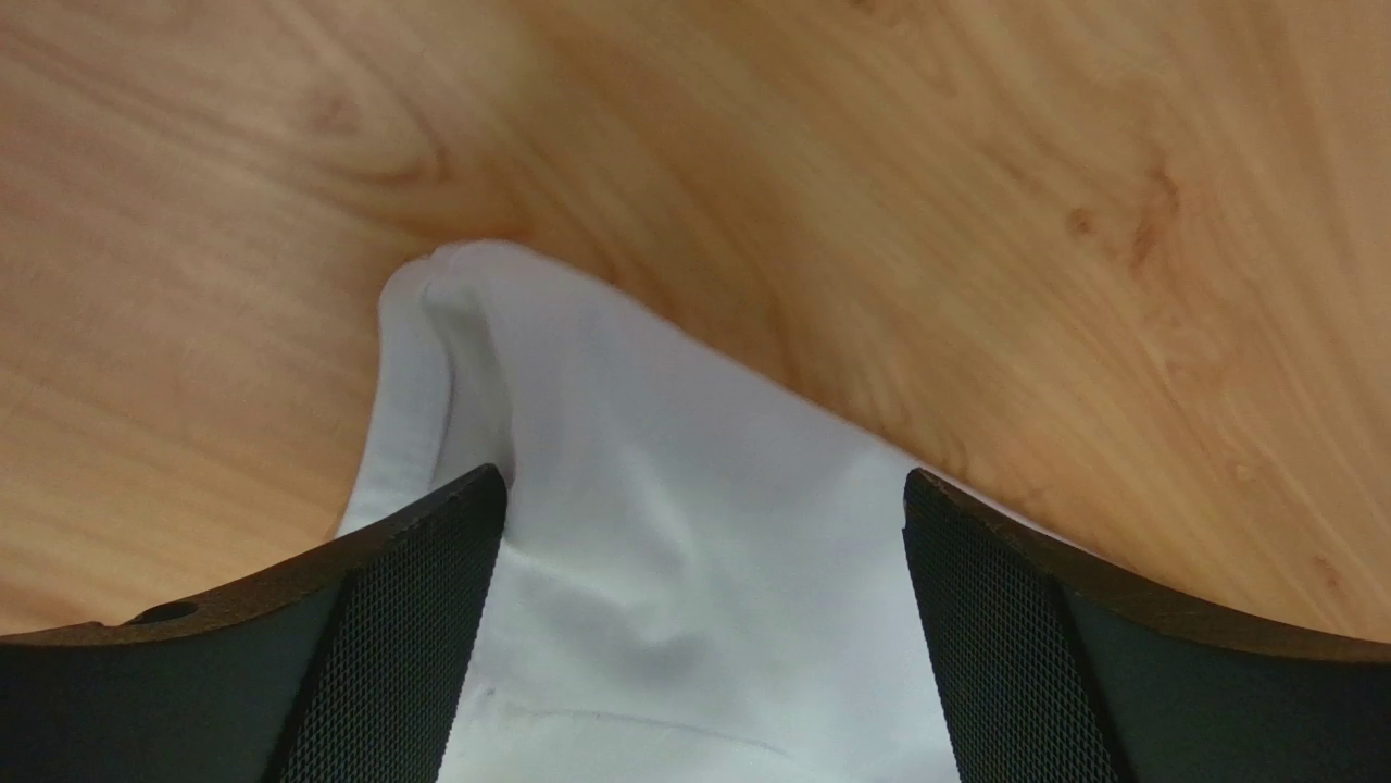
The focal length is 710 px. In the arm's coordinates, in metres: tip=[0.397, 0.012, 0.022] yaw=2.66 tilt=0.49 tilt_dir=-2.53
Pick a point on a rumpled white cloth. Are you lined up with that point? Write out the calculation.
Rumpled white cloth: pixel (686, 538)
Going straight down, the gripper lands at: (689, 461)
Error right in the image ~ 0.000 m
Error up in the image ~ -0.021 m
Image right, in the arm's axes = (cos(yaw), sin(yaw)) = (cos(2.66), sin(2.66)) = (-0.886, 0.463)
Image up, in the arm's axes = (-sin(yaw), cos(yaw)) = (-0.463, -0.886)
Move = error right * image right + error up * image up = 0.000 * (-0.886, 0.463) + (-0.021) * (-0.463, -0.886) = (0.010, 0.019) m
Goal = tip + move = (0.397, 0.012) + (0.010, 0.019) = (0.407, 0.031) m
Length of the move = sqrt(0.010**2 + 0.019**2) = 0.021 m
Lined up (within 0.02 m)? 0.021 >= 0.02, so no
